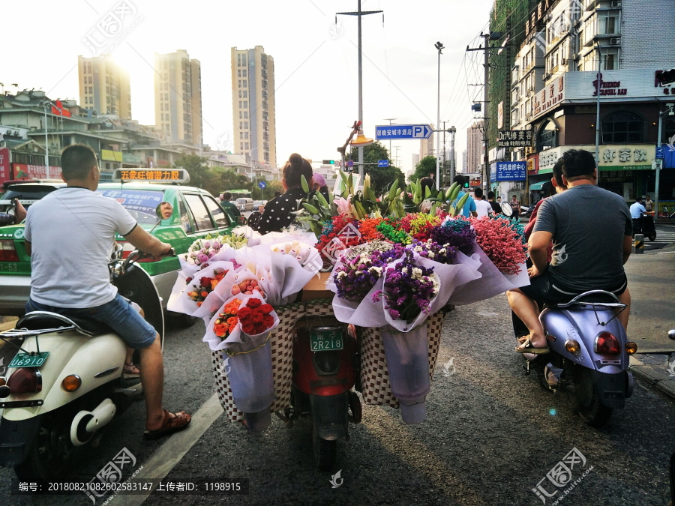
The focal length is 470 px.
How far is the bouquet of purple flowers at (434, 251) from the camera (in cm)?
215.4
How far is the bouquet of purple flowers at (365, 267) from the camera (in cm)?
209.6
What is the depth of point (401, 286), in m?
2.00
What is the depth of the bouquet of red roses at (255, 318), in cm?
206.2
